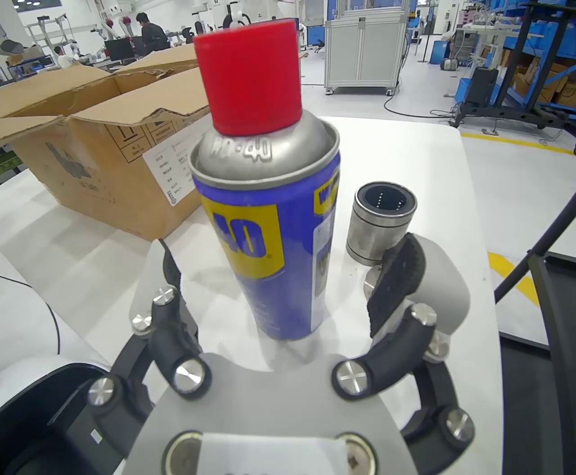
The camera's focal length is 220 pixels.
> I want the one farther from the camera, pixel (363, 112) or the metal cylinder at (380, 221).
Pixel (363, 112).
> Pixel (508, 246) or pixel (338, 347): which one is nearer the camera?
Pixel (338, 347).
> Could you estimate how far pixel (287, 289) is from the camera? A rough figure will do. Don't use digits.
One hundred sixteen millimetres.
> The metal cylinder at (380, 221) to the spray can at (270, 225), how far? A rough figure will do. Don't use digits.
One hundred twenty-nine millimetres.
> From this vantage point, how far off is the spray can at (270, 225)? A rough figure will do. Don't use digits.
Eighty-three millimetres.
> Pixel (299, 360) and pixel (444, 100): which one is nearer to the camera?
Pixel (299, 360).
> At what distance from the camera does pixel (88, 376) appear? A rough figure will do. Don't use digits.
Four hundred seventy-three millimetres.
